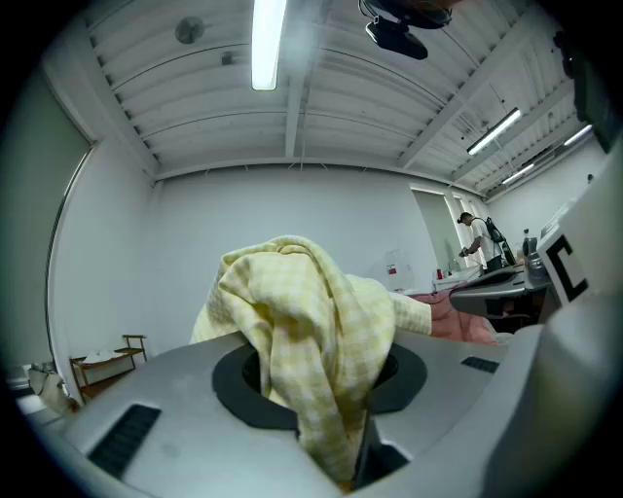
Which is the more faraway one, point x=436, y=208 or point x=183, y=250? point x=436, y=208
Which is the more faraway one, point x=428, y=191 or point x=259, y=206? point x=428, y=191
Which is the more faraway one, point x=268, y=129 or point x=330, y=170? point x=330, y=170
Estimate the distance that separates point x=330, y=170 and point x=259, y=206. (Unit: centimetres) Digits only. 110
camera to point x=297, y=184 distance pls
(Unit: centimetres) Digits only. 173
